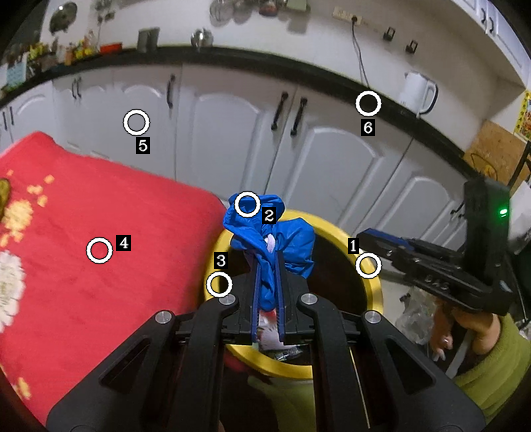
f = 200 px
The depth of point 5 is 69.3 cm.
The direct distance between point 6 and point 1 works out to 44.3 cm.
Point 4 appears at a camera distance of 15.8 cm.
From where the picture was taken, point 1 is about 31.0 cm away.
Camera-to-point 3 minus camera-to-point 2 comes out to 12.0 cm.
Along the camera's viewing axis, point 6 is 46.9 cm out.
